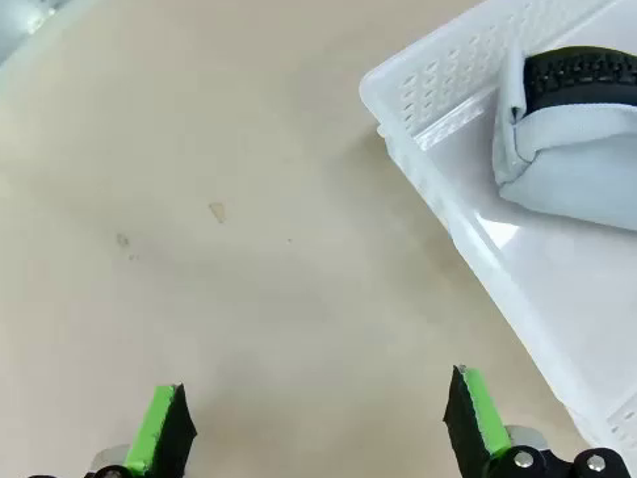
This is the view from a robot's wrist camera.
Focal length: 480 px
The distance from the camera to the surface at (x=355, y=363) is 23.9 cm.
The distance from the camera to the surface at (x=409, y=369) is 23.5 cm.
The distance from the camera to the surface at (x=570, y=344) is 22.7 cm.
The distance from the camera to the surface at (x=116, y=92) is 27.7 cm.
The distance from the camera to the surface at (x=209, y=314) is 25.0 cm.
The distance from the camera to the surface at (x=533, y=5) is 20.0 cm.
